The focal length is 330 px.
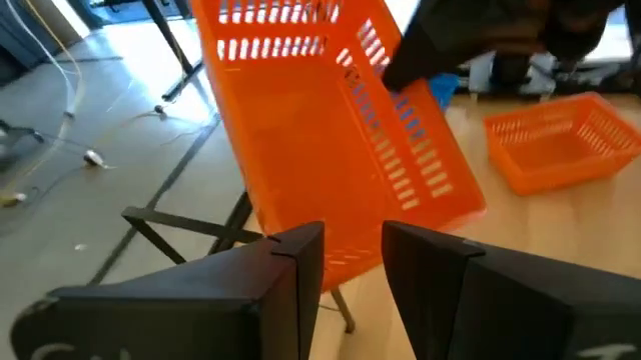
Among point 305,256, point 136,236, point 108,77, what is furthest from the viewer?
point 108,77

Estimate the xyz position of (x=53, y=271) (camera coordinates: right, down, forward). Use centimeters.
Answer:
(-139.0, 46.0, 165.3)

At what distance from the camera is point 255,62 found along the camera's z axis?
23.7 centimetres

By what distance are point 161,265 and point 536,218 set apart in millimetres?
1594

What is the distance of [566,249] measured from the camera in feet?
1.283

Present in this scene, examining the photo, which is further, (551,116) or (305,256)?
(551,116)

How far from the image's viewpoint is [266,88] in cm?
23.3

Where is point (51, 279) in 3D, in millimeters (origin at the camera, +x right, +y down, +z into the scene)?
(-1372, 491, 1620)

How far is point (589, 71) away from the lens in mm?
579

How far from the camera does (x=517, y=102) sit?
0.603 metres

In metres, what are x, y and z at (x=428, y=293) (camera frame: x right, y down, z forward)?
(0.025, 0.026, 0.077)

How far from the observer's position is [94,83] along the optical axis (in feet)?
10.333

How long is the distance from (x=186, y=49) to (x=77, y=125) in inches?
44.19

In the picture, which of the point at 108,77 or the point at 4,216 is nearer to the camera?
the point at 4,216

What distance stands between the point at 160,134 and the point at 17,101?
6.736ft

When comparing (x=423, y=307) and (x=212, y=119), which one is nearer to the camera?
(x=423, y=307)

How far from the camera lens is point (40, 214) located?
1.985 meters

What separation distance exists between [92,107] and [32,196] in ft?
3.411

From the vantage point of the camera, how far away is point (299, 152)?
223 mm

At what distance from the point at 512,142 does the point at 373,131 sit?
40.4cm

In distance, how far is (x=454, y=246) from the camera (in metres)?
0.070

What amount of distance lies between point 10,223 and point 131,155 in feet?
2.575

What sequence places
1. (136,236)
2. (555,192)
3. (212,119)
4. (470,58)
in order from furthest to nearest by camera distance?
1. (212,119)
2. (136,236)
3. (555,192)
4. (470,58)
